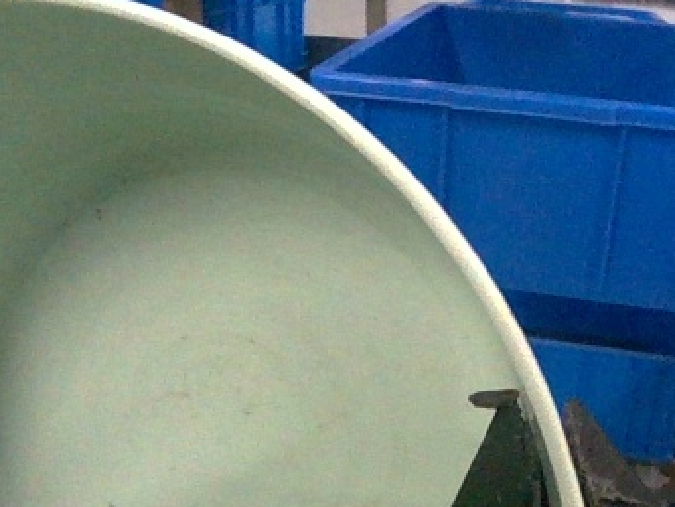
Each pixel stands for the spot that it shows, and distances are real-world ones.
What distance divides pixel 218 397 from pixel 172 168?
36 millimetres

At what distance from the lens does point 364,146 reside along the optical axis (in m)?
0.07

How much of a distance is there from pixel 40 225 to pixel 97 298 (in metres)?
0.01

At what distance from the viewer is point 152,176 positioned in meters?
0.12

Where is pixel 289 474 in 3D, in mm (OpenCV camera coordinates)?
(-7, 34, 125)

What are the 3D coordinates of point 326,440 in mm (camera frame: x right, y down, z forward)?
(-1, 28, 120)

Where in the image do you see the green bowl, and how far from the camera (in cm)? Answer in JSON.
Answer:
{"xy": [158, 405], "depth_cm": 13.0}

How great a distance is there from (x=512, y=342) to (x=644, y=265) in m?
0.58

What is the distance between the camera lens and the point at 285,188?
0.11m

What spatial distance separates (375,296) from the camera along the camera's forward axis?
0.11m

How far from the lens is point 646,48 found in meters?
0.91

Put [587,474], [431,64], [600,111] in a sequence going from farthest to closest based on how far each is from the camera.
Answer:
[431,64], [600,111], [587,474]

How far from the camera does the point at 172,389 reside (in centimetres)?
12.9

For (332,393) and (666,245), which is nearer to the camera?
(332,393)

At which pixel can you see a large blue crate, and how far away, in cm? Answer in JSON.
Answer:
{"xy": [563, 154], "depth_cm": 58.4}

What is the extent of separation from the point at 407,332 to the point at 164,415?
4.7cm

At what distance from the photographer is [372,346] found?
0.364 feet

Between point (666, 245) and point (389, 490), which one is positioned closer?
point (389, 490)

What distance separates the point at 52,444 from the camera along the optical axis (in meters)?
0.14
